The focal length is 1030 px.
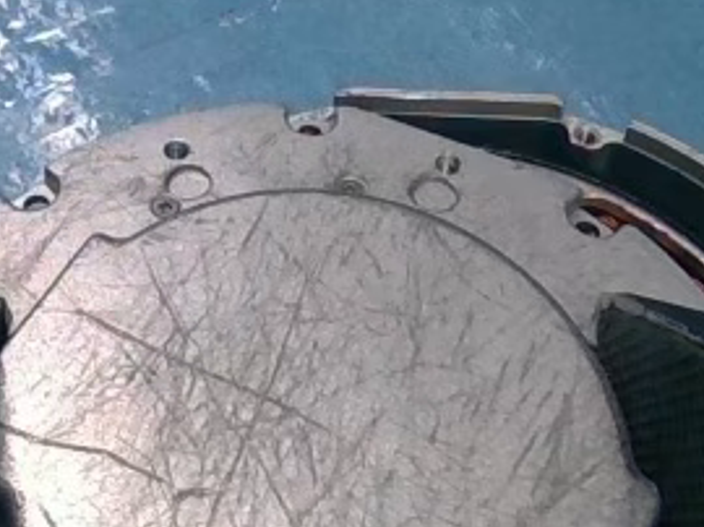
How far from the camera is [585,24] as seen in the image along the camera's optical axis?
0.613 ft

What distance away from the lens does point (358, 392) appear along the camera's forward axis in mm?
93

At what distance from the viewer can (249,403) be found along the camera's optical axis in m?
0.091

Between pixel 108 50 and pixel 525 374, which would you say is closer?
pixel 525 374

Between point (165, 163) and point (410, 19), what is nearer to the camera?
point (165, 163)

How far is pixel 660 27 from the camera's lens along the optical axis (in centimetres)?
18.6

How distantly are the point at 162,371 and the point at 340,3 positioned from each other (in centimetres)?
11.1

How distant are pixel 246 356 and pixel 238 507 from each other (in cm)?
1.4

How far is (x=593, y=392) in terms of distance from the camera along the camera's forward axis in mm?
96

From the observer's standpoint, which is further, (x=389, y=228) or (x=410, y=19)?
(x=410, y=19)

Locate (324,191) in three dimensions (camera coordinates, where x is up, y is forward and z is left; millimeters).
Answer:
(7, 106, 3)

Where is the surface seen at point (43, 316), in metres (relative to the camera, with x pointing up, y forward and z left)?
(-0.005, 0.096, 0.030)

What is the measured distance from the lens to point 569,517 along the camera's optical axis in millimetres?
88

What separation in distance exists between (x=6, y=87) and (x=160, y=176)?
0.270 ft

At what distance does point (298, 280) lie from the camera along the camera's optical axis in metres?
0.099

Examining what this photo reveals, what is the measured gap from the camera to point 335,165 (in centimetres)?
11.0

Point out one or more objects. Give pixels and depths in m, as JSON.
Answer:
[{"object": "lid", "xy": [301, 452], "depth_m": 0.089}]
